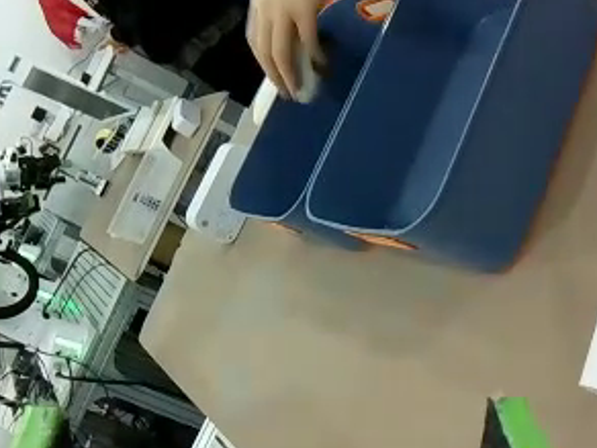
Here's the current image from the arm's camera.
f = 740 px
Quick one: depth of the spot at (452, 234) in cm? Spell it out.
Fifty-one centimetres

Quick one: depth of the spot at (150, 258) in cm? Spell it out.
Two hundred twenty-five centimetres

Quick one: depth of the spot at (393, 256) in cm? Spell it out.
Sixty-nine centimetres

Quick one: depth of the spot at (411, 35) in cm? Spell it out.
Sixty-nine centimetres

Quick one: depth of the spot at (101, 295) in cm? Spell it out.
Two hundred thirty-eight centimetres

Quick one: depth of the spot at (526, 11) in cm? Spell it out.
Fifty-one centimetres

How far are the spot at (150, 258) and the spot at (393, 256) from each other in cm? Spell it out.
One hundred sixty-six centimetres

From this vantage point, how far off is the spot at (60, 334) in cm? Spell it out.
Two hundred eighteen centimetres

